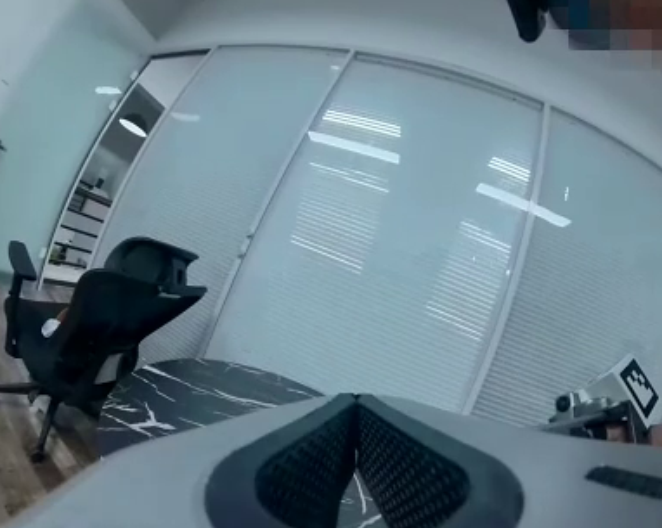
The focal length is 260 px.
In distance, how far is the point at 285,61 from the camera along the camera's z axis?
1388mm

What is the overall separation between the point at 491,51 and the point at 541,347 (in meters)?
1.623

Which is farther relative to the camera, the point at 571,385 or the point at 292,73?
the point at 292,73

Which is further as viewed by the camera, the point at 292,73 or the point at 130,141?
the point at 130,141

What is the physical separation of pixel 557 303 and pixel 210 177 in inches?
67.14

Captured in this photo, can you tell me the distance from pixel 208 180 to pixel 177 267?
673mm

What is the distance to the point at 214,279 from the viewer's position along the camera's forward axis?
1.151 metres

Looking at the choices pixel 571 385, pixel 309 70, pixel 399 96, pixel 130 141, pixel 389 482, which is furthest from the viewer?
pixel 130 141

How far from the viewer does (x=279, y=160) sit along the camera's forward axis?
1.211 m

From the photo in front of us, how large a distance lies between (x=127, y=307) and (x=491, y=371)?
4.238 ft

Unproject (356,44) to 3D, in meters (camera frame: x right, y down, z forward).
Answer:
(0.129, -1.334, 1.308)

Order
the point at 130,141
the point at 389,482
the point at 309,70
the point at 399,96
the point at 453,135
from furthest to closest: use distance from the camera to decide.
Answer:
1. the point at 130,141
2. the point at 309,70
3. the point at 399,96
4. the point at 453,135
5. the point at 389,482

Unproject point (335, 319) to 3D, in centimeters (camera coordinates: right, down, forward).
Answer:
(1.5, 21.5, 99.7)

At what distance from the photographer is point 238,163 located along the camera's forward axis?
4.147 feet

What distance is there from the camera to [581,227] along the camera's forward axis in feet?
2.767

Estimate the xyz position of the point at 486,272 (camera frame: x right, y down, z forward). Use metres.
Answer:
(0.598, 0.032, 0.910)

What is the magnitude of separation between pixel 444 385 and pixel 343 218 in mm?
766

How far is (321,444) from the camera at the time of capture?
7.6 centimetres

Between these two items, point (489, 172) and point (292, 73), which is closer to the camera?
point (489, 172)

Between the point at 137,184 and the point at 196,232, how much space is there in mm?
678

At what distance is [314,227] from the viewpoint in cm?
109.6

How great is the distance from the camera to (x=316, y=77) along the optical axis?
1.300 m

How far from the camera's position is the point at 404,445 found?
0.069m
